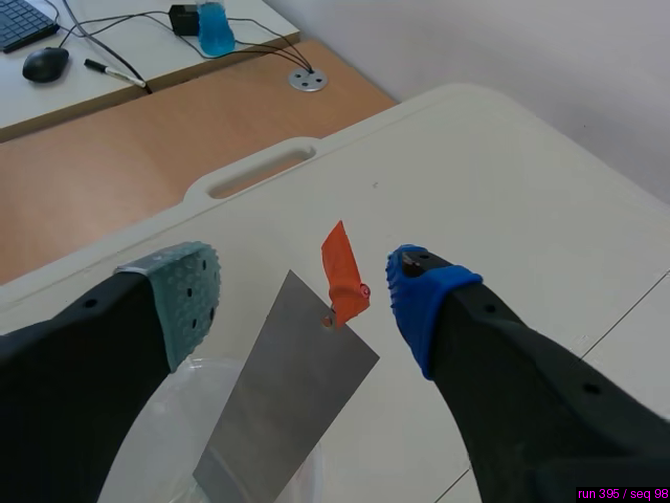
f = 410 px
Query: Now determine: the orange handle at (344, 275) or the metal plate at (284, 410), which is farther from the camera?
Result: metal plate
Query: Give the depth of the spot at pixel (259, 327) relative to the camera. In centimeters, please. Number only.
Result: 27.3
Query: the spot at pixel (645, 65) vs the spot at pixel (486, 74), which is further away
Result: spot at pixel (486, 74)
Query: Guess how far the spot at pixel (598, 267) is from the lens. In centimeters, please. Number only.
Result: 31.3
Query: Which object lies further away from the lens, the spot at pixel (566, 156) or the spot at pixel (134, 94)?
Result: spot at pixel (134, 94)
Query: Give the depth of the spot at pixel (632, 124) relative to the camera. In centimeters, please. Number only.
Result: 46.9
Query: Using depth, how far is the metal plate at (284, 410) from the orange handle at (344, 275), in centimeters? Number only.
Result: 8.4
